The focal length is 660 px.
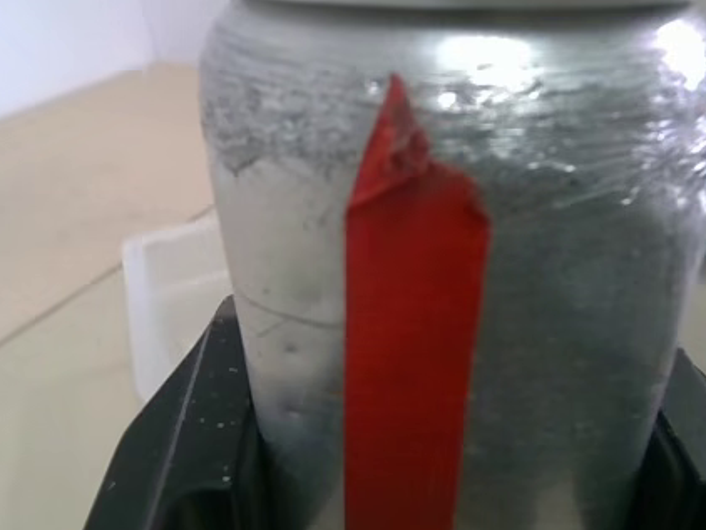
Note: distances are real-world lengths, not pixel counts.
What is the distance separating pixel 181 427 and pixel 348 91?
1.42 inches

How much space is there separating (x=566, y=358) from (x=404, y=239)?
0.055ft

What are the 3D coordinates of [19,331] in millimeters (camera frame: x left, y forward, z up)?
(144, 285, -29)

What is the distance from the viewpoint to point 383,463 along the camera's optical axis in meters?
0.057

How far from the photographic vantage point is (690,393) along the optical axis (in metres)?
0.069

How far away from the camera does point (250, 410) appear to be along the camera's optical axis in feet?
0.218

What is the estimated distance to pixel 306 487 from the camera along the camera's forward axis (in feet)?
0.210

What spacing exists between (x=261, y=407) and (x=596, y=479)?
3.2 centimetres

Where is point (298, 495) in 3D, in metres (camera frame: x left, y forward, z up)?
(0.005, 0.065, -0.023)

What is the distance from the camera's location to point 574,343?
5.4 cm

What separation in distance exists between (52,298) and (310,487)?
10.90 inches

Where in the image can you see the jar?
(557, 259)

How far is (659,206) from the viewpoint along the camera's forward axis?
55mm

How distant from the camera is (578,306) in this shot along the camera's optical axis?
54 mm

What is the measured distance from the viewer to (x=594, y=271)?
0.054m
